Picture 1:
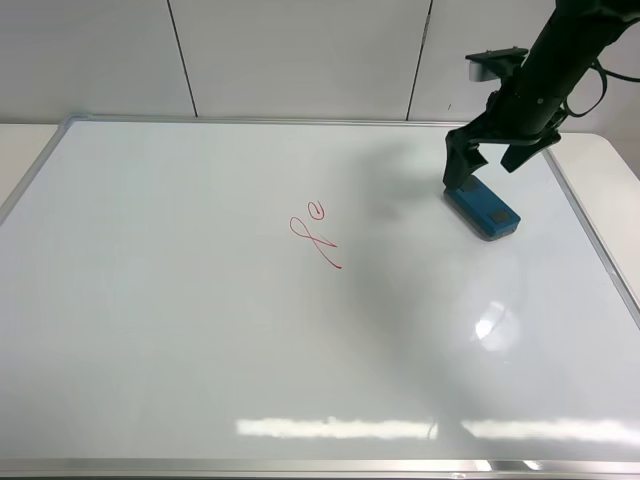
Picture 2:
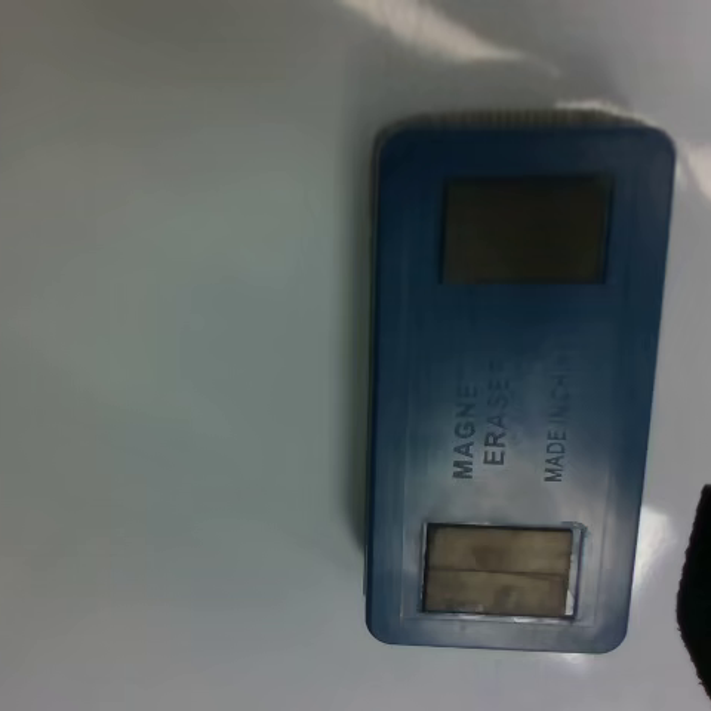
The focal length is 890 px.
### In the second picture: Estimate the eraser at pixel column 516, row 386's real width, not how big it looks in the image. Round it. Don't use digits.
Five centimetres

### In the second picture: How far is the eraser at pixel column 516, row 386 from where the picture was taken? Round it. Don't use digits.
Eighteen centimetres

